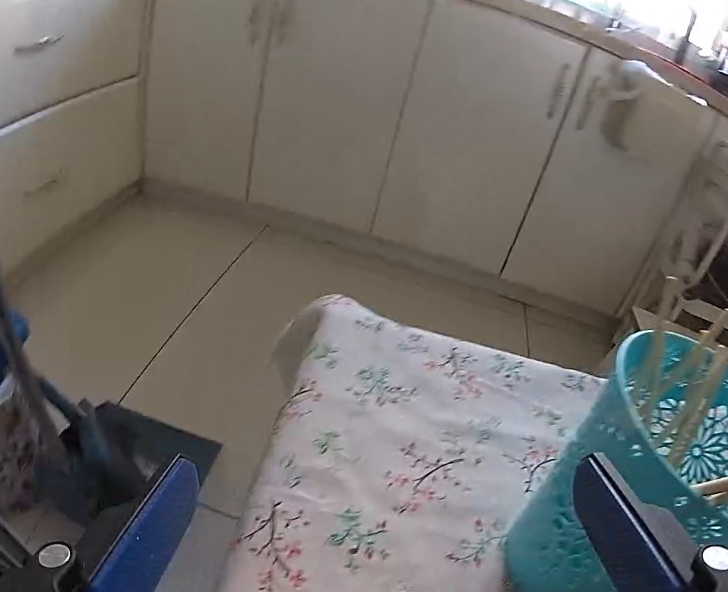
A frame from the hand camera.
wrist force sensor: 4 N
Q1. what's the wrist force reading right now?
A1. The wrist force sensor reads 4 N.

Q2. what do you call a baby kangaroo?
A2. A joey

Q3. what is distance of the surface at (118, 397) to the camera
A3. 791 millimeters

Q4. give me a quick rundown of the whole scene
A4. It looks like a kitchen with pale cabinets along the walls and a light tiled floor. In front is a surface covered with a flower-print cloth, with a perforated holder of thin sticks on it. Some dark cleaning gear, like a dustpan, sits on the floor to the left.

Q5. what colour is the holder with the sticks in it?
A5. It's teal.

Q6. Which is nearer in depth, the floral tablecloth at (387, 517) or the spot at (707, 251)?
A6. the floral tablecloth

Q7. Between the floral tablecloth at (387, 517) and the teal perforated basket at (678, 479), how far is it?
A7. 184 millimeters

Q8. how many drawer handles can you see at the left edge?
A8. Two drawer handles

